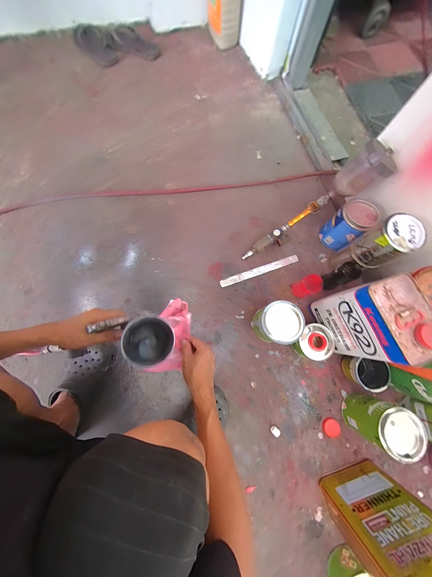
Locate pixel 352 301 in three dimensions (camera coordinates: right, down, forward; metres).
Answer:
(0.313, 0.029, 0.432)

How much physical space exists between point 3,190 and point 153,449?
3.767 ft

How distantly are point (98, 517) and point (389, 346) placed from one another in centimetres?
49.9

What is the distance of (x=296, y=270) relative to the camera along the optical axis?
25.64 inches

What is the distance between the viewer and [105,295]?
62.7cm

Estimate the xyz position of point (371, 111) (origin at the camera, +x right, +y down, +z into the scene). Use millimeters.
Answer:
(695, -789, 840)

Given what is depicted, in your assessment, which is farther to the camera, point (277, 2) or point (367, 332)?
point (277, 2)

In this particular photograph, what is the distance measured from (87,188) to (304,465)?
1.188 m

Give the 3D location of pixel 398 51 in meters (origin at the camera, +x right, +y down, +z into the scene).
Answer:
(0.966, -1.250, 0.993)

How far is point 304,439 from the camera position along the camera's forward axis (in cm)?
53.5

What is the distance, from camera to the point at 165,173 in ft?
2.428

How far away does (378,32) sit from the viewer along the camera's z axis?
3.103 ft

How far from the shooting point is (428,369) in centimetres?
42.3

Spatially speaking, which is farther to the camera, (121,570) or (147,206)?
(147,206)

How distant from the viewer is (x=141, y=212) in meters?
0.690

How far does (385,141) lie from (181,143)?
2.258ft

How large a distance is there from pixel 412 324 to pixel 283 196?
0.560m

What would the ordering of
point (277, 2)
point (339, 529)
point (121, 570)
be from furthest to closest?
point (277, 2)
point (339, 529)
point (121, 570)

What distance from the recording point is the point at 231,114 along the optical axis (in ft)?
2.687

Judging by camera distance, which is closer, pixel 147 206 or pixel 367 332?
pixel 367 332

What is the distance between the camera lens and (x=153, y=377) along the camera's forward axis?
567mm

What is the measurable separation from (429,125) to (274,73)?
734 mm

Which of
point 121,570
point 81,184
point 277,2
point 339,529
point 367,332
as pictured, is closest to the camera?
point 121,570
